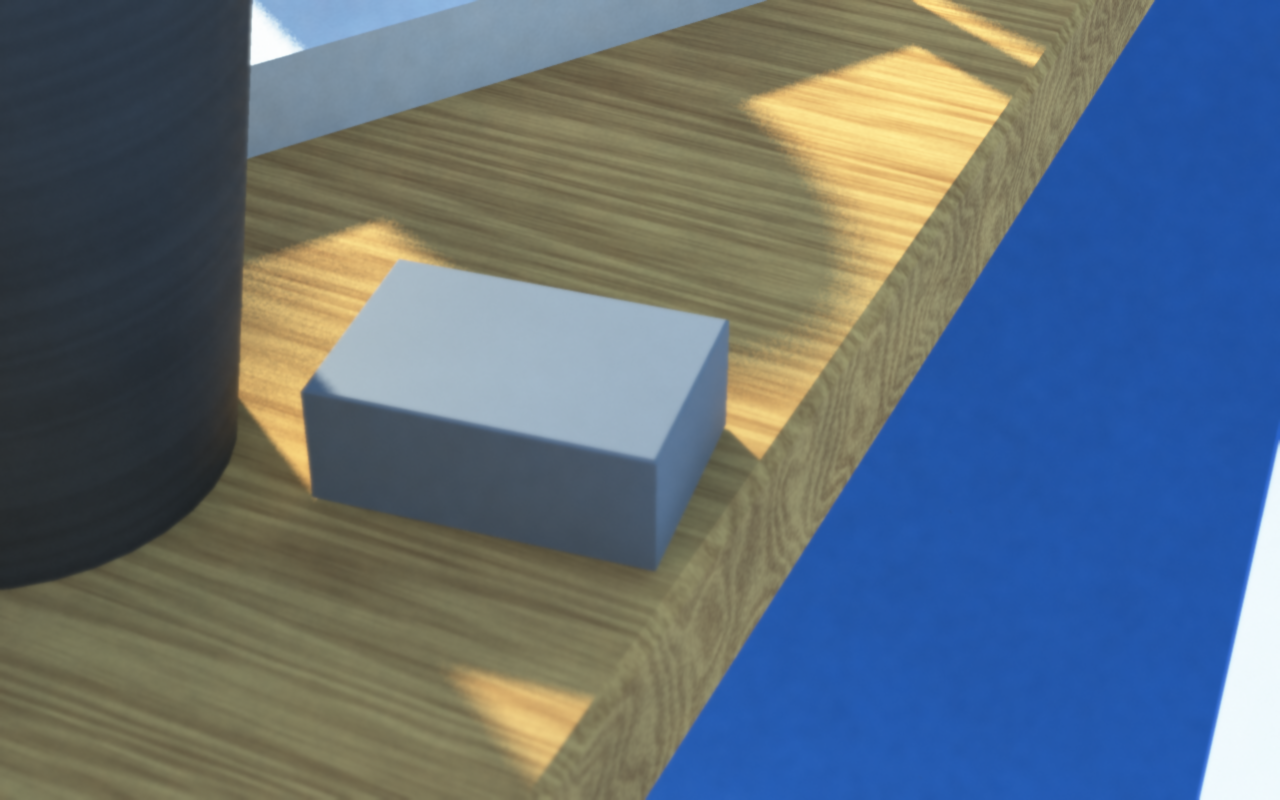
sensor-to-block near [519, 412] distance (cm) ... 29
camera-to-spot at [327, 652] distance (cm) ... 29
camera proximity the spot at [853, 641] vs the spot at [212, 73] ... spot at [212, 73]
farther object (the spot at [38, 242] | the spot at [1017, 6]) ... spot at [1017, 6]
